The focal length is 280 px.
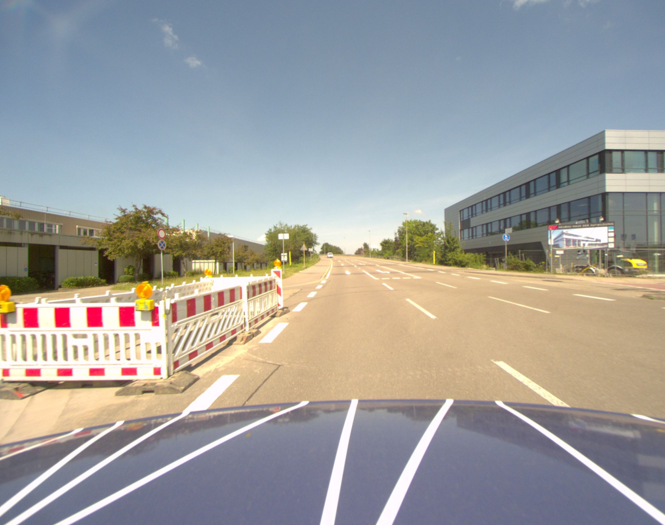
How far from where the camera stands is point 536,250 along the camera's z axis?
3609cm

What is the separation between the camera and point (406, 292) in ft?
41.1

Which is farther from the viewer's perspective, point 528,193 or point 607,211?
point 528,193

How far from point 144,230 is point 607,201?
1619 inches

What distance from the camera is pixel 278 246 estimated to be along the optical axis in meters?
44.2

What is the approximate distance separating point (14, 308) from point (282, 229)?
3825 centimetres

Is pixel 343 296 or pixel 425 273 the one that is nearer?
pixel 343 296

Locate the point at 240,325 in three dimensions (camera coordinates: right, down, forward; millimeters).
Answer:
(-1763, 1243, 5703)

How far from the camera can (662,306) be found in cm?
783

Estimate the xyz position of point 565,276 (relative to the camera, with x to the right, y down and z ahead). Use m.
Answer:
(17.47, 1.03, 19.53)

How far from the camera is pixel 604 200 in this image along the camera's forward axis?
1039 inches

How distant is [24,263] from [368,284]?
20.4 meters

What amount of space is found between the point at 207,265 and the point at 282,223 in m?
13.2

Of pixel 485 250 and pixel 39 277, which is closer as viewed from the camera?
pixel 39 277

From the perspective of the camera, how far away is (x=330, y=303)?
10.2 metres

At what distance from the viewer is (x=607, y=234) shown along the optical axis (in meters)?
18.9

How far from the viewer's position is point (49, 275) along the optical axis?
25.0 meters

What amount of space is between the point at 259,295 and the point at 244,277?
44.3ft

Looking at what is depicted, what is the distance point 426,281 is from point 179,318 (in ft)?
52.6

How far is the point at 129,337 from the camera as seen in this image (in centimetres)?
358

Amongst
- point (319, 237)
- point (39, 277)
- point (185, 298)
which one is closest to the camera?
point (185, 298)

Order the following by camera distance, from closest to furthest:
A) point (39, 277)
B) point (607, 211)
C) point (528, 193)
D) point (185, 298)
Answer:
point (185, 298) < point (39, 277) < point (607, 211) < point (528, 193)

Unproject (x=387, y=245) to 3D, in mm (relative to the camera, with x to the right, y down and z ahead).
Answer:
(15357, -4651, 74718)
